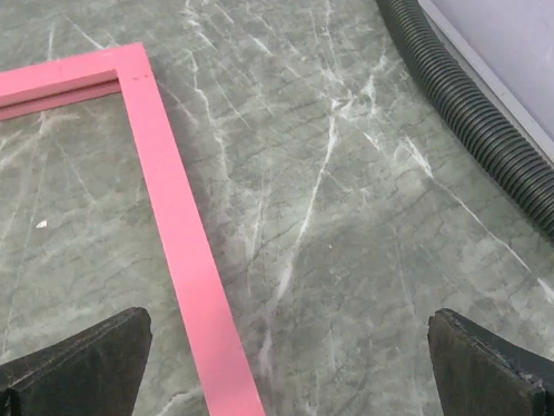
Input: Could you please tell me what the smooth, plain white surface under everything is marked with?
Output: It's actually grey, with pale marble-like veins.
Input: How far forward, along the gripper's axis, is the black corrugated hose at [551, 195] from the tips of the jaws? I need it in centimetres.
Output: 9.7
Input: Which direction and how far sideways to align the fingertips with the black corrugated hose at [551, 195]? I need it in centimetres.
Output: 12.6 right
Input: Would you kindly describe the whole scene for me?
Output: The view looks down on a grey, marble-patterned surface with pale veins. A pink strip with a corner runs along the left side, and a black ribbed hose curves along a pale panel at the upper right. Two dark gripper fingers reach in from the bottom left and bottom right.
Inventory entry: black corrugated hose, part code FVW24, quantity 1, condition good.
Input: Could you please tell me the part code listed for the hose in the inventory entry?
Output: The part code listed for the hose is FVW24.
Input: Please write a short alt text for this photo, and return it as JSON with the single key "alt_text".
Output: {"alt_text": "Two dark gripper fingers above a grey marbled surface with a pink angled strip and a black ribbed hose."}
